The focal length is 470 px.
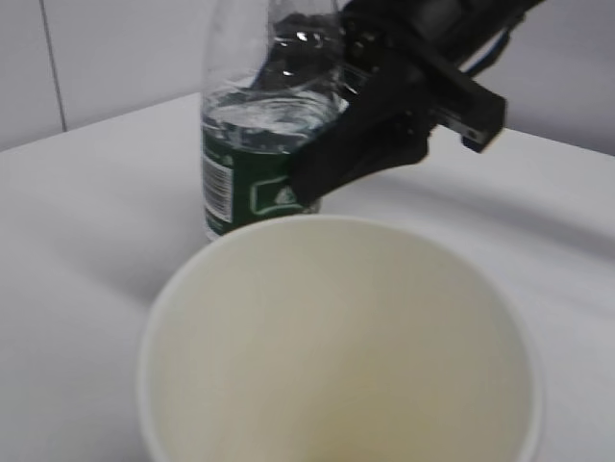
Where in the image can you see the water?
(274, 110)

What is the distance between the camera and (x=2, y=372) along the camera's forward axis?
0.190 metres

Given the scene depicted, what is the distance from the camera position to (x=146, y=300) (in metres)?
0.231

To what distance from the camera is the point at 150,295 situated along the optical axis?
9.23 inches

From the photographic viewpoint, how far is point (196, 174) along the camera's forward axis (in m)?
0.320
